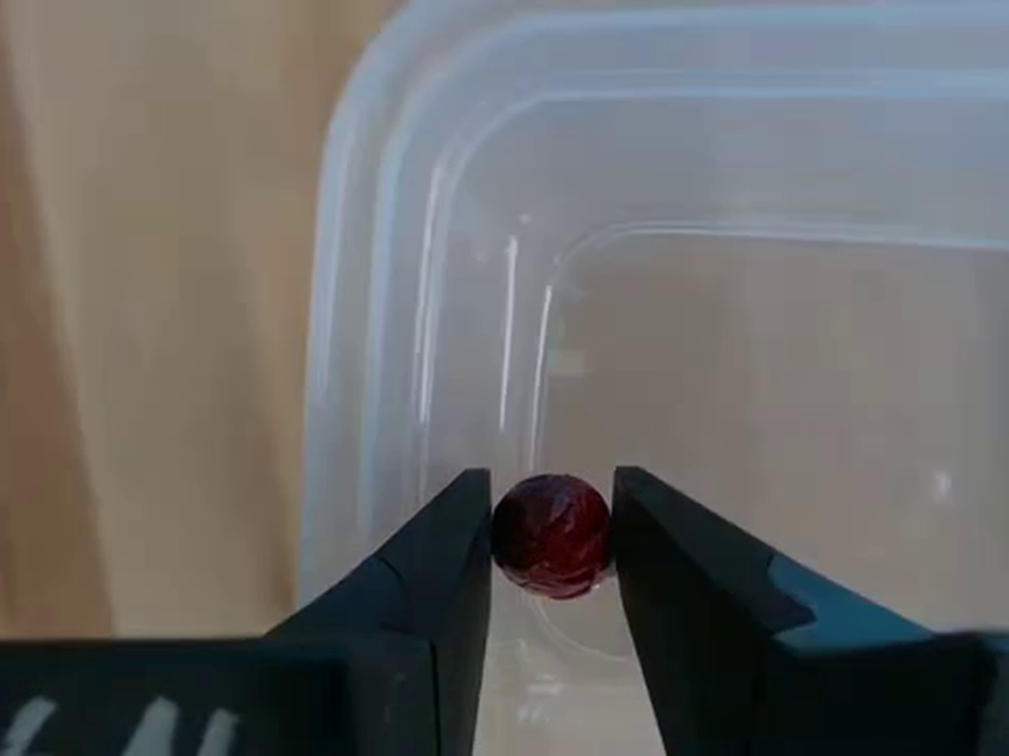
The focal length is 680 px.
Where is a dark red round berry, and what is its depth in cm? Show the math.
Position in the image: (549, 521)
Edges: (550, 475), (550, 597)
Size in pixels = 597 − 475 = 122 px
Actual size ≈ 1.7 cm
Distance from the camera = focal length × actual size / size in pixels = 680 × 1.7 / 122 = 9.5 cm
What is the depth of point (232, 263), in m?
0.13
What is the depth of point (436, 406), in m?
0.12
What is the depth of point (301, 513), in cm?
13.2
